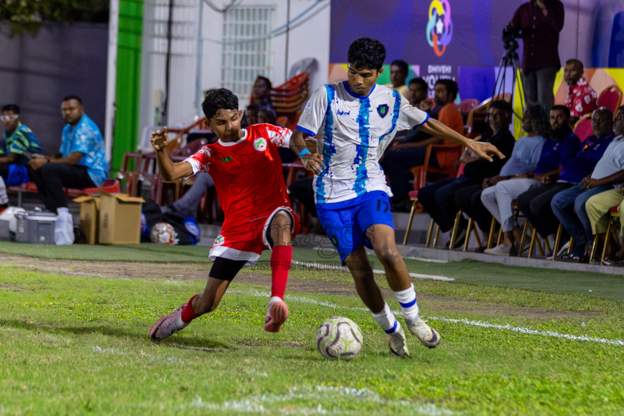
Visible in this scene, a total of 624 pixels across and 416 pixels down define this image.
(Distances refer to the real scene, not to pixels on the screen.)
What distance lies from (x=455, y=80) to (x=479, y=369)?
53.1 feet

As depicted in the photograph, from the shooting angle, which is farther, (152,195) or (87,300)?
(152,195)

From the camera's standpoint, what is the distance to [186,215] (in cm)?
2220

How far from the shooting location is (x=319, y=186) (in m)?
7.83

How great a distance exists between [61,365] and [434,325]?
335 centimetres

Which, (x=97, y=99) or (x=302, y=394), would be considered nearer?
(x=302, y=394)

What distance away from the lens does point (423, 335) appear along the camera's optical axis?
24.3 feet

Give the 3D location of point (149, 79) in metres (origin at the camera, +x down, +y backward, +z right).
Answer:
(-2.75, -31.06, -3.46)

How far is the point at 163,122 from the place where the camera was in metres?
30.6

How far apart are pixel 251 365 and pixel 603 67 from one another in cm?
1339

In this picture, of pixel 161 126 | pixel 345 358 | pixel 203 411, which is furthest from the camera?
pixel 161 126

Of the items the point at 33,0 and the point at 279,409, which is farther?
the point at 33,0

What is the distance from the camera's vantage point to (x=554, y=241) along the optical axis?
658 inches

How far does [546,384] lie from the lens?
6105 mm

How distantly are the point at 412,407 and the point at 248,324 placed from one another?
3880mm

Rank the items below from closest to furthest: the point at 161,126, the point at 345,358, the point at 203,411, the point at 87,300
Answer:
the point at 203,411 < the point at 345,358 < the point at 87,300 < the point at 161,126

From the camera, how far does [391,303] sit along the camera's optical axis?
1155cm

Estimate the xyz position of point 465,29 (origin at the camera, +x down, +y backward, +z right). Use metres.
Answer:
(-2.77, -22.61, 2.38)

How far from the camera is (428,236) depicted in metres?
19.5

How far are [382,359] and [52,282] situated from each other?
584 centimetres

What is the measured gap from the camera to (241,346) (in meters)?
7.79

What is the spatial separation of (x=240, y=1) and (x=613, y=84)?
12.2 metres

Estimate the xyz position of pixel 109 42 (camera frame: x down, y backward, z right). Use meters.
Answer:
(-3.55, -31.33, -4.35)
